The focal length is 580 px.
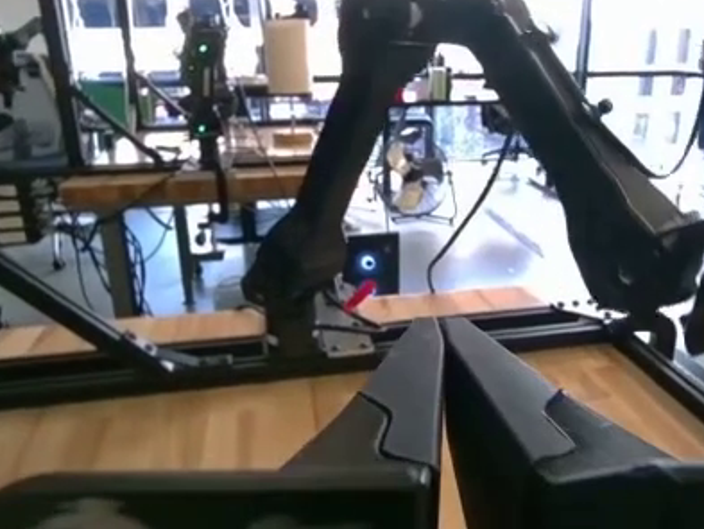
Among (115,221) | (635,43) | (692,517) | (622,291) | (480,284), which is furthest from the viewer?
(635,43)

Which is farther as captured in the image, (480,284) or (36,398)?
(480,284)

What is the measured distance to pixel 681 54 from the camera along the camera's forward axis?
445.1cm

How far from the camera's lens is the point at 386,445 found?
6.1cm

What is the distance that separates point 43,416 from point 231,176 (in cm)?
104.4

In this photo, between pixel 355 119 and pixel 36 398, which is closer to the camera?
pixel 355 119

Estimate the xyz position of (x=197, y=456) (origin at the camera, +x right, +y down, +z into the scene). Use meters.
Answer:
(-0.130, 0.164, 0.513)

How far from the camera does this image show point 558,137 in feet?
1.153

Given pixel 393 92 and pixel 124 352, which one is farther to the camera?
pixel 124 352

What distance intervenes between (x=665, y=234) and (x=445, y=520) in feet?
0.849

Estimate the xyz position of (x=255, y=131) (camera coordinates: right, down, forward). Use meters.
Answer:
(-0.363, -0.506, 2.239)

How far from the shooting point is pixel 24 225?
160.5 centimetres

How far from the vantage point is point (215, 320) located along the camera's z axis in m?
0.744

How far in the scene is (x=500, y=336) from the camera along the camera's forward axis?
651 millimetres

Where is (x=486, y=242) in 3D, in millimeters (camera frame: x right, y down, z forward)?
(817, -131, 3477)

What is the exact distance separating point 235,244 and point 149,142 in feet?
3.709

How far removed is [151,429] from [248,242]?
244.5 cm

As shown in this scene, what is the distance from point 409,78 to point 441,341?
0.379 metres

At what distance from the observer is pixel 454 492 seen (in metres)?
0.456

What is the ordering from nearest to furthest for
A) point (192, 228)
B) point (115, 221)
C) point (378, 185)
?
point (115, 221), point (192, 228), point (378, 185)

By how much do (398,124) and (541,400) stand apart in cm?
415.5

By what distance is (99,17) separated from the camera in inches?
144.46

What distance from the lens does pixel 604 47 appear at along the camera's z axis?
178.41 inches
